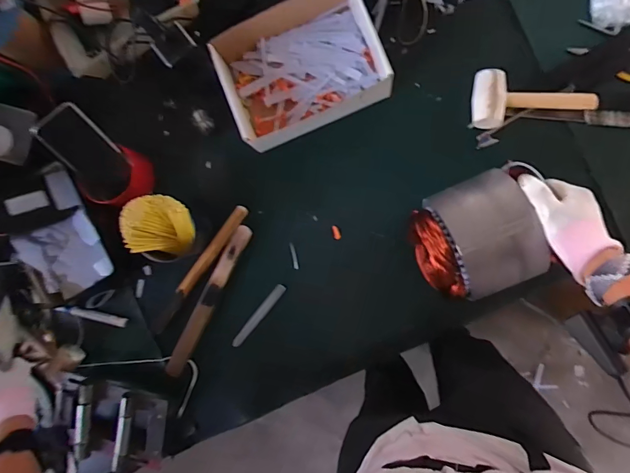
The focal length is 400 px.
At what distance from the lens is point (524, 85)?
2.061ft

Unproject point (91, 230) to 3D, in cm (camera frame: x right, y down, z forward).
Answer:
(-37.4, -1.0, 67.6)

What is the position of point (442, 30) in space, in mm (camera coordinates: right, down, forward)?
(207, -334, 655)

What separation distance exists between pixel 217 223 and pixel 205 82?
9.00 inches

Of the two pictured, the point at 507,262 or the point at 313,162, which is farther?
the point at 313,162

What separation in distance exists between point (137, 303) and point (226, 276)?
0.603 feet

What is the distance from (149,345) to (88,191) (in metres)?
0.288

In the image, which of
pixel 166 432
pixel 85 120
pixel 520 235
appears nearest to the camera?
pixel 520 235

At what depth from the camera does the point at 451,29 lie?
0.654 metres

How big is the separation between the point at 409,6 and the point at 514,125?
25.7 cm

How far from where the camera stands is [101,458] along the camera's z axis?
0.723m

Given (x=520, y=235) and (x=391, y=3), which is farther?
(x=391, y=3)

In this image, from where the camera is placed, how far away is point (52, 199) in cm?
69.3

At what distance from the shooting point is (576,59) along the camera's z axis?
614 millimetres

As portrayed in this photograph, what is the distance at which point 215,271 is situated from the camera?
0.680 m

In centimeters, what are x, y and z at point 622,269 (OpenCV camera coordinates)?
(31.2, 3.4, 40.9)

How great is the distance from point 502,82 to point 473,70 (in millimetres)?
63

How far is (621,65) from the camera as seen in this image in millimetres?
602

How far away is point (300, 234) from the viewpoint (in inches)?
26.48

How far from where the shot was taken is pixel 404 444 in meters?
0.480

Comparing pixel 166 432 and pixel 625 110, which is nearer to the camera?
pixel 625 110

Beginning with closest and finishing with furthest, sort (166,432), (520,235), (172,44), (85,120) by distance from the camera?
(520,235)
(172,44)
(85,120)
(166,432)

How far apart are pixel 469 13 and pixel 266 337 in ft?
2.050
